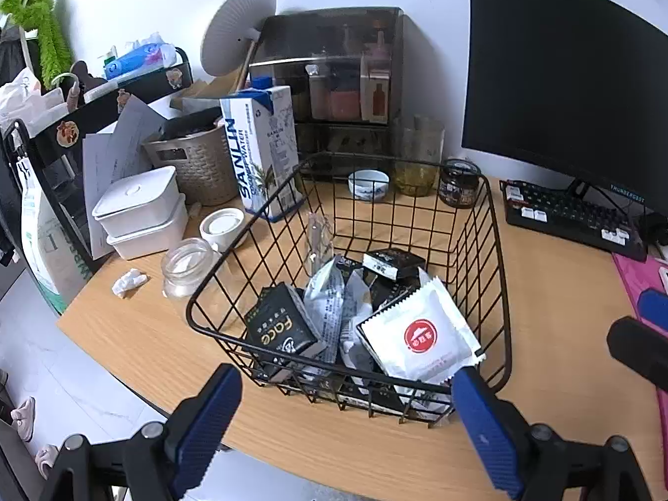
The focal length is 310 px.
[request] How far off is the smoked drawer organizer located at [339, 84] from whoever took this picture?
[reply] 40.1 cm
[request] How far off is the red logo located at [418, 338] from whoever took this picture?
[reply] 19.2 cm
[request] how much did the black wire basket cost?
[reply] I can't tell its price from a photo.
[request] Does the width of the red logo located at [418, 338] exceed 4.6 cm?
[reply] No
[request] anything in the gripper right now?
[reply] No, the jaws are open and empty.
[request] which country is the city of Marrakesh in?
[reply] Marrakesh is in Morocco.
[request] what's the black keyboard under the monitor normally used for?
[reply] It's used for typing and entering commands on a computer.
